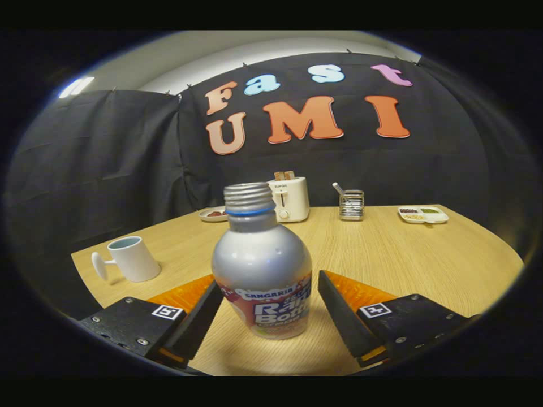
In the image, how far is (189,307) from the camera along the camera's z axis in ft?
0.276

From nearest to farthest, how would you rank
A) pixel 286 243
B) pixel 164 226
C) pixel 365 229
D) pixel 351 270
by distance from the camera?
pixel 286 243 → pixel 351 270 → pixel 365 229 → pixel 164 226

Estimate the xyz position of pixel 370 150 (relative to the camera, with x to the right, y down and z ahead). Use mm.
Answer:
(440, -273, 707)

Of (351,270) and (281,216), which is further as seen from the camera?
(281,216)

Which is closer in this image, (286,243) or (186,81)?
(286,243)

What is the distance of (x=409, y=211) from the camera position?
47.4 centimetres

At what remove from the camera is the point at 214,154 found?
41.15 inches

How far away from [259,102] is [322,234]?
0.828 m

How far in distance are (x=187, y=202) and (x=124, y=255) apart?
0.861 meters

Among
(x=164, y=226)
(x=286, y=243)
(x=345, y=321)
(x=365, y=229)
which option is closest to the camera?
(x=345, y=321)

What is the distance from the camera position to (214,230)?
571mm

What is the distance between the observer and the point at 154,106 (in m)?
0.839

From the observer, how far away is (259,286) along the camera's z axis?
0.330ft

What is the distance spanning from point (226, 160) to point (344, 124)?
673 millimetres

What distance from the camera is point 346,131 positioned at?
727 mm

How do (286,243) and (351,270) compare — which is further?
(351,270)

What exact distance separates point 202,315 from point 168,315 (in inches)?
1.05

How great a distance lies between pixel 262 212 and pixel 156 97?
131.0 cm

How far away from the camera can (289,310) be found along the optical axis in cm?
11.5

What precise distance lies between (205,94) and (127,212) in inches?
37.37

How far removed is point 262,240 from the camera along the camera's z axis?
110 mm

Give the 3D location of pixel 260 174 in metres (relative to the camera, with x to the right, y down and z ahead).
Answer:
(-0.057, -0.176, 0.961)

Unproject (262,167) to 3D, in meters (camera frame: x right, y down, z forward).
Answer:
(-0.045, -0.215, 0.945)
